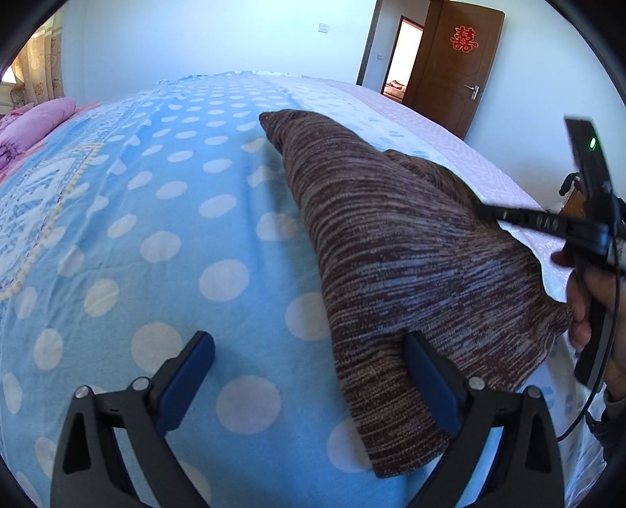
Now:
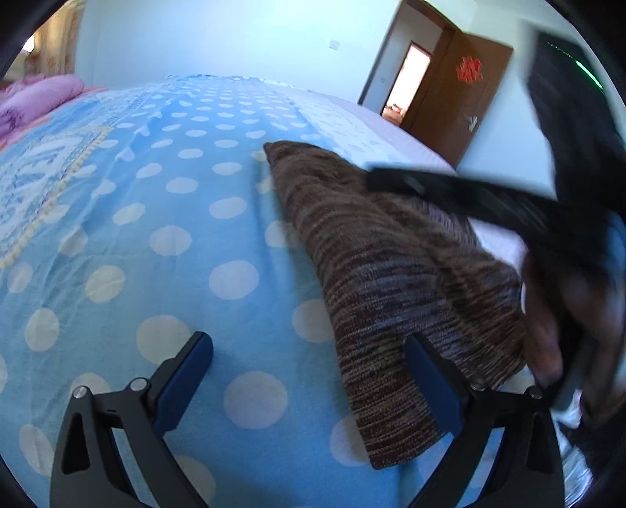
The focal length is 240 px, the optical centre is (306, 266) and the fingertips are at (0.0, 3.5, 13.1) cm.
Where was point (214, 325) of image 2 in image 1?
[208, 328]
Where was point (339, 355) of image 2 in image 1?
[336, 359]
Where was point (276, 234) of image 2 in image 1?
[267, 227]
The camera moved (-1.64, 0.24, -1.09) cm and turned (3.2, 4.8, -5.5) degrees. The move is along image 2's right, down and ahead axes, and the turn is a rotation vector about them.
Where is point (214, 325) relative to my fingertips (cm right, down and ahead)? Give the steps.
In image 1: (208, 328)
Lens distortion: too large to triangulate
Estimated depth ≈ 11.8 cm
Right of the camera ≈ -4.9 cm
Down from the camera ≈ 3.1 cm
From the fingertips = (right, down, depth) − fingertips = (-4.9, 3.1, 11.8) − (0.0, 3.5, 13.1) = (-4.9, -0.4, -1.3) cm
Would the fingertips close on that exact spot? maybe
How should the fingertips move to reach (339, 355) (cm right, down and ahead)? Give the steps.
In image 1: (336, 359)
Lens distortion: small
Without the rotation = (336, 359) rotated by (-3.2, -4.8, 5.5) degrees = (306, 376)
Shift in x = 306 − 339 = -33 px
Pixels from centre = 306 − 306 = 0 px
Depth = (focal length × move right − pixels from centre × move ahead) / shift = (240 × (-1.64) − 0 × (-1.09)) / (-33) = (-393.6 − 0) / (-33) = -393.6 / (-33) = 11.9 cm
Right of the camera ≈ 1.7 cm
Down from the camera ≈ 4.6 cm
From the fingertips = (right, down, depth) − fingertips = (1.7, 4.6, 11.9) − (0.0, 3.5, 13.1) = (1.7, 1.1, -1.2) cm
Would the fingertips close on that exact spot? yes
